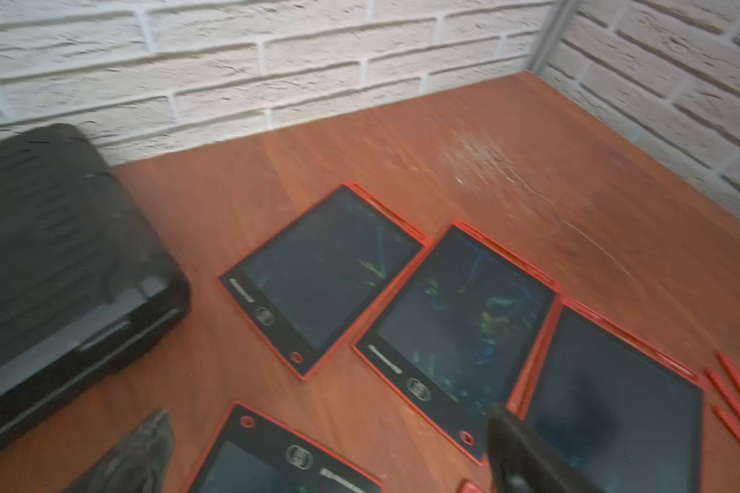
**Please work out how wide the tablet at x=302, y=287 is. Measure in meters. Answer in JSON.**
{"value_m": 0.135}

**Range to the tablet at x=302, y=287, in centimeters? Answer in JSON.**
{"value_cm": 34.7}

